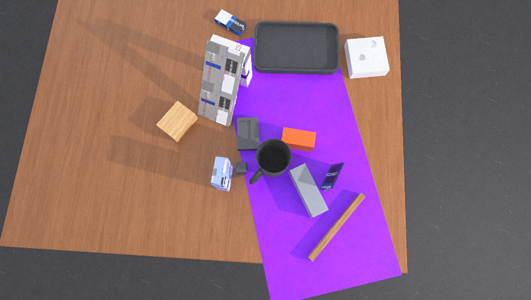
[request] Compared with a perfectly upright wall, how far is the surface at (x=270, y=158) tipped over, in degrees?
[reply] About 90 degrees.
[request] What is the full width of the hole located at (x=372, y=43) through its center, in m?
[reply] About 0.02 meters.
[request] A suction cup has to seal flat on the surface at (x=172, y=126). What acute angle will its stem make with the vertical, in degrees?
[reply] About 0 degrees.
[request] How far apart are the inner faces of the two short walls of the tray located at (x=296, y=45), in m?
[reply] About 0.20 meters.
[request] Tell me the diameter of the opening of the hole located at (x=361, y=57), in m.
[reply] About 0.02 meters.
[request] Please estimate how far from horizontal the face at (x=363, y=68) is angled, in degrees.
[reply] About 1 degree.
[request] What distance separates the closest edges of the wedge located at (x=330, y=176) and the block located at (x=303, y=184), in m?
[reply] About 0.01 meters.
